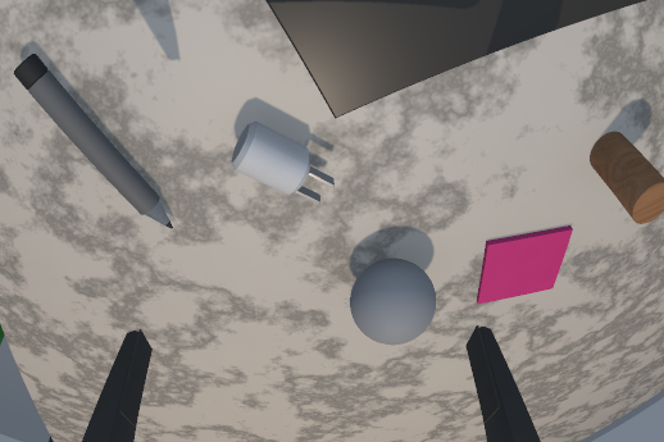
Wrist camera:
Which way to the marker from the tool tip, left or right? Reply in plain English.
My answer: left.
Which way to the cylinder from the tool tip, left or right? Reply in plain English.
My answer: right.
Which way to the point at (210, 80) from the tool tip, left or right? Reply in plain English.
My answer: left.
